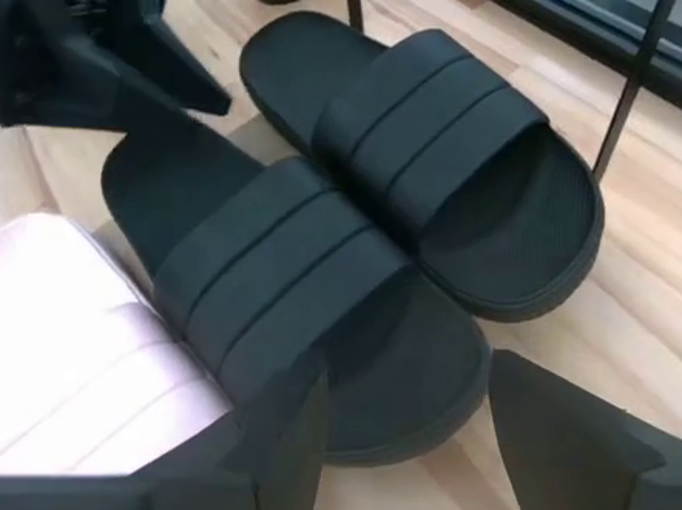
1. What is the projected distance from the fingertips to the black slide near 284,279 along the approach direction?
About 92 mm.
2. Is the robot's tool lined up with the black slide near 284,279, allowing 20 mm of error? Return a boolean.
False
